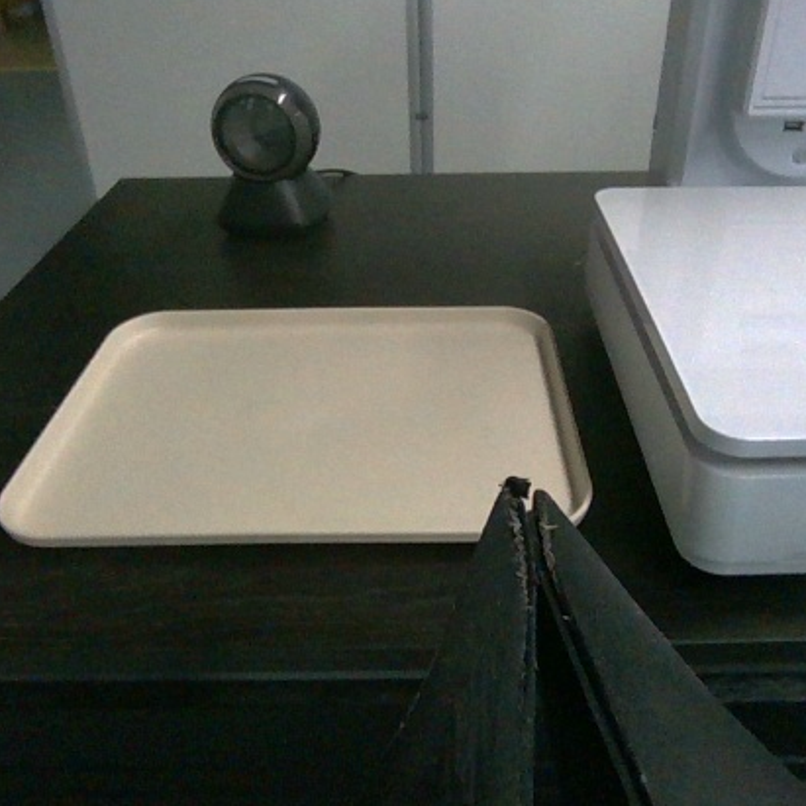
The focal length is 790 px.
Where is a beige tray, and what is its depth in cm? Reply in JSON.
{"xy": [246, 424], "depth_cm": 46.7}
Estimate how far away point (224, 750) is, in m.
0.355
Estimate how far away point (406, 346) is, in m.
0.537
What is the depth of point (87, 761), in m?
0.361
